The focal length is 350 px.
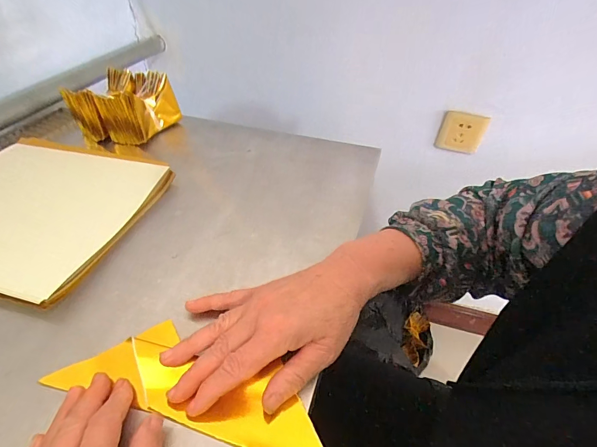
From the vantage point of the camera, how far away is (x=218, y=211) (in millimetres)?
432

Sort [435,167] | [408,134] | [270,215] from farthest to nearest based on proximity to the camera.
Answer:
[435,167], [408,134], [270,215]

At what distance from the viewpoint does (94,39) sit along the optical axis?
2.463 feet

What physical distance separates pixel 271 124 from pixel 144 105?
0.357 m

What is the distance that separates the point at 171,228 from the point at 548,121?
2.591 feet

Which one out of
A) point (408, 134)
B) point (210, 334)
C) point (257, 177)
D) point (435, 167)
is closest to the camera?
point (210, 334)

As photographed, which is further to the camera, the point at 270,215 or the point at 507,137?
the point at 507,137

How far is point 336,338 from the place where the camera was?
26.9cm

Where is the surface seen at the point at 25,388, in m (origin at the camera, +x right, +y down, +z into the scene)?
(-0.222, 0.134, 0.281)

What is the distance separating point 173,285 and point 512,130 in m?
0.767

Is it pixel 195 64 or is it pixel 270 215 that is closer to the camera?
pixel 270 215

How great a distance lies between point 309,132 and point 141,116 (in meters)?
0.403

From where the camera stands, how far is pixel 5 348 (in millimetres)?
301

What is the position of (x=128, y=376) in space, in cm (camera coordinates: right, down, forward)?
(-13.6, 12.3, 27.6)

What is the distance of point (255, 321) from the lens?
0.892 feet

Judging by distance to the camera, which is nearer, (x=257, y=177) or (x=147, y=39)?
(x=257, y=177)

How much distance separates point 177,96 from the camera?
34.85 inches

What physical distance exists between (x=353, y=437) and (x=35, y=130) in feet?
2.239

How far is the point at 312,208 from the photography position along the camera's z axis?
0.439 meters

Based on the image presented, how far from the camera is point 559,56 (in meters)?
0.595

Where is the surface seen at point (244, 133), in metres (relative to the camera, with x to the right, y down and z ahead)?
(-0.088, -0.146, 0.557)

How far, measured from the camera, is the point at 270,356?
259 mm

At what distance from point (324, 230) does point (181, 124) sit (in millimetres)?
332
